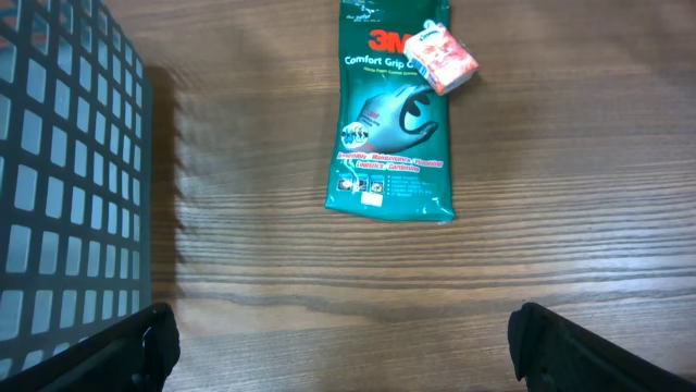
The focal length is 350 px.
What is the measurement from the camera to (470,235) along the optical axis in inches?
15.21

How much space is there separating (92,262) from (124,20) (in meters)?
0.362

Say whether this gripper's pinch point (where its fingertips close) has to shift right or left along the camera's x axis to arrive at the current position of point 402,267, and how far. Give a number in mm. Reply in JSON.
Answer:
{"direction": "right", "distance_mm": 59}

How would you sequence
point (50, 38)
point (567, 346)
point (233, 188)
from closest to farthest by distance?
point (567, 346) < point (50, 38) < point (233, 188)

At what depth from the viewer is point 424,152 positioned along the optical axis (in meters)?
0.392

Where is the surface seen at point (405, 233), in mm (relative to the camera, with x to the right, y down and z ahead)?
(62, 40, 387)

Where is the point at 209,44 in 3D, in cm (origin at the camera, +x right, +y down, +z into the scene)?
(-17.9, -19.7, 45.1)

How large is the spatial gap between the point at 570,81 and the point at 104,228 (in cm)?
52.3

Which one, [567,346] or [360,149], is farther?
[360,149]

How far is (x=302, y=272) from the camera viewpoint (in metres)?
0.378

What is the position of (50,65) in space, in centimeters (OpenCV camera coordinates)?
(-20.2, -8.9, 23.7)

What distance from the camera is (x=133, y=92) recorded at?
36.1 centimetres

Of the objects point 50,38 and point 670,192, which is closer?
point 50,38

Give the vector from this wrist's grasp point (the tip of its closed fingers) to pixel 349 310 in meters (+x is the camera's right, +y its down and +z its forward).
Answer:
(0.002, 0.084, 0.273)

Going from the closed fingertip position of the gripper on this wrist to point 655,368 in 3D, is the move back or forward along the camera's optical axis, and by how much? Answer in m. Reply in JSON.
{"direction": "back", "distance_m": 0.034}

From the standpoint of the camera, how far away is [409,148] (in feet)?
1.284

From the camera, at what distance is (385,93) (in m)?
0.409

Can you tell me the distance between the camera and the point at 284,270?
378mm

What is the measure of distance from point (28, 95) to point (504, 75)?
0.456 meters

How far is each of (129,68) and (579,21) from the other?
1.779 ft

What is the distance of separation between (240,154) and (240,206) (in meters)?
0.063

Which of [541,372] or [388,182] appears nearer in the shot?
[541,372]

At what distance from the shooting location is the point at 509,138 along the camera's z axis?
0.414 meters

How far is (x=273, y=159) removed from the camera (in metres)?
0.410

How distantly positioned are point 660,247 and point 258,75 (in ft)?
1.646

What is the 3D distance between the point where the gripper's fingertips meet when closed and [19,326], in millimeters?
208

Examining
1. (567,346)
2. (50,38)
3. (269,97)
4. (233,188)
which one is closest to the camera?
(567,346)
